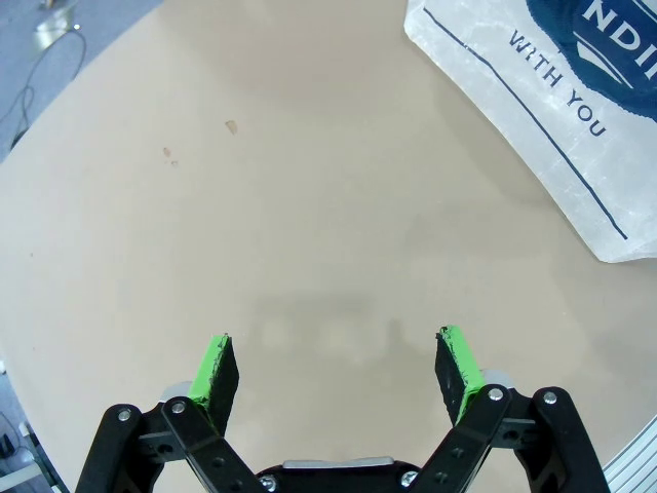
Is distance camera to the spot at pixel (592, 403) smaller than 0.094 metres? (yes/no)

no

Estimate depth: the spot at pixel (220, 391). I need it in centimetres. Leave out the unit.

11.5

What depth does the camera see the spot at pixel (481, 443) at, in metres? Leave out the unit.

0.077

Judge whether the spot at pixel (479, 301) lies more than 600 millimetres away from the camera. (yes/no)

no

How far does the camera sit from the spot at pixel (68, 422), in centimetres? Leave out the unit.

27.6

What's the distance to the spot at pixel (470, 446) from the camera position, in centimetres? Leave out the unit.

7.7

